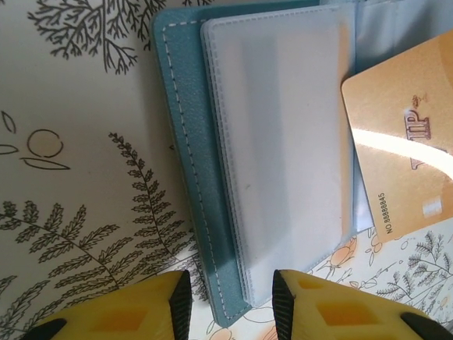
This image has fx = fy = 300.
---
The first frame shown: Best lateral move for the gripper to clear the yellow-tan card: left.
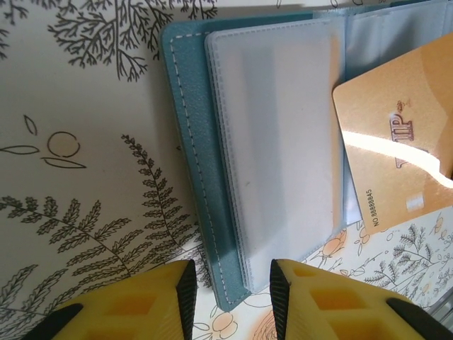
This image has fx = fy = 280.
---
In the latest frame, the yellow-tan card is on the right.
